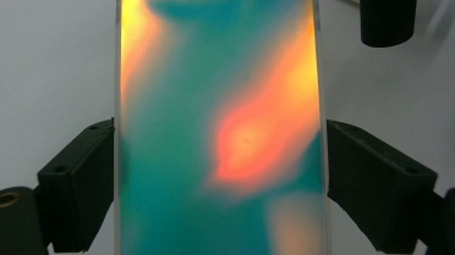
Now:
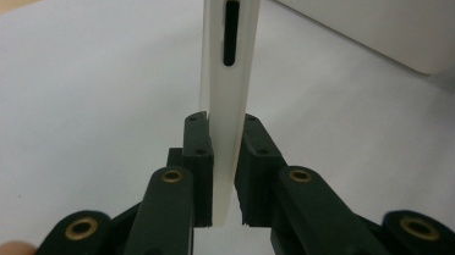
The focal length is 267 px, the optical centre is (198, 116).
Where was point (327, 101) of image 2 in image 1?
hidden
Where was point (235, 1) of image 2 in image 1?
moved
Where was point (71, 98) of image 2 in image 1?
[5, 91]
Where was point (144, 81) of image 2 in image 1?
[85, 61]
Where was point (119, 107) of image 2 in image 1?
[58, 95]
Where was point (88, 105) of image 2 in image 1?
[24, 97]
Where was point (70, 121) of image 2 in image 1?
[4, 117]
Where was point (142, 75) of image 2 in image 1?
[83, 55]
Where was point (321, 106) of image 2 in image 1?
hidden
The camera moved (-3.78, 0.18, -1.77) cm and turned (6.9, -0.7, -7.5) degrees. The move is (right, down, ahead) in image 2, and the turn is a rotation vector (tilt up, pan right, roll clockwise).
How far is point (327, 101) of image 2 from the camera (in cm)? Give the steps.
Match in image 1: hidden, so can't triangulate
Depth by eye ≈ 25.1 cm
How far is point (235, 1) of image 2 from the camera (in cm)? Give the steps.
Match in image 1: it moved, so can't triangulate
Depth by eye ≈ 6.0 cm
